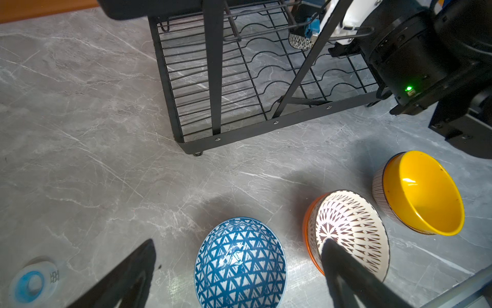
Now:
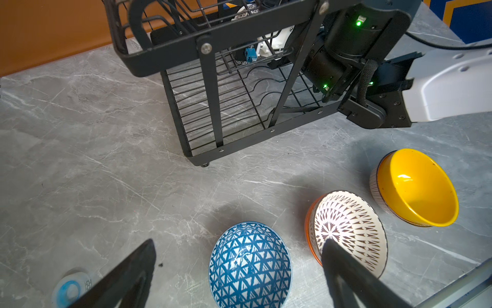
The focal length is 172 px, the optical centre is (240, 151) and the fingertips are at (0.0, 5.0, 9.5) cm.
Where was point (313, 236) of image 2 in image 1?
[313, 238]
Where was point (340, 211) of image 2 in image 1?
[340, 212]
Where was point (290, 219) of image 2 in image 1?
[286, 217]
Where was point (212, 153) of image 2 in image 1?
[207, 140]
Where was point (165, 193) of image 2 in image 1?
[150, 179]
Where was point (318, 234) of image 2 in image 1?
[317, 236]
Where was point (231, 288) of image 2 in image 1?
[218, 289]
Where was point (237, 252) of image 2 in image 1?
[227, 249]
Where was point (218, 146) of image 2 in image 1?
[215, 134]
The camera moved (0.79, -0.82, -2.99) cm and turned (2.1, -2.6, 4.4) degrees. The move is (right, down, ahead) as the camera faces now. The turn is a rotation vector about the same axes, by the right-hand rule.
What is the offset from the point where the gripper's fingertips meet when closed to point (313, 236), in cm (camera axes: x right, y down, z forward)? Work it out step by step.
Match in image 1: (313, 238)
Lens distortion: small
Without the rotation = (313, 238) rotated by (-2.1, 2.6, -4.4) degrees = (331, 242)
Shift in x = 331 - 313 = 18 px
Pixels from centre = 331 - 240 = 91 px
Depth = (focal length * move right - pixels from centre * move ahead) / shift = (172 * 0.79 - 91 * (-2.99)) / 18 = (135.88 - (-272.09)) / 18 = 407.97 / 18 = 22.7 cm
Right of the camera ≈ 9.6 cm
Down from the camera ≈ 10.6 cm
From the fingertips = (right, down, depth) - fingertips = (9.6, 10.6, 22.7) - (0.0, 5.0, 9.5) = (9.6, 5.6, 13.2) cm
Between the fingers? no
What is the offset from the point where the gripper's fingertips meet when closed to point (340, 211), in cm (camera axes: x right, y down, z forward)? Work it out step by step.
Match in image 1: (340, 212)
Lens distortion: small
Without the rotation = (340, 212) rotated by (-2.1, 2.6, -4.4) degrees = (357, 213)
Shift in x = 357 - 340 = 17 px
Pixels from centre = 357 - 240 = 117 px
Depth = (focal length * move right - pixels from centre * move ahead) / shift = (172 * 0.79 - 117 * (-2.99)) / 17 = (135.88 - (-349.83)) / 17 = 485.71 / 17 = 28.6 cm
Right of the camera ≈ 16.6 cm
Down from the camera ≈ 9.5 cm
From the fingertips = (right, down, depth) - fingertips = (16.6, 9.5, 28.6) - (0.0, 5.0, 9.5) = (16.6, 4.5, 19.1) cm
Between the fingers? no
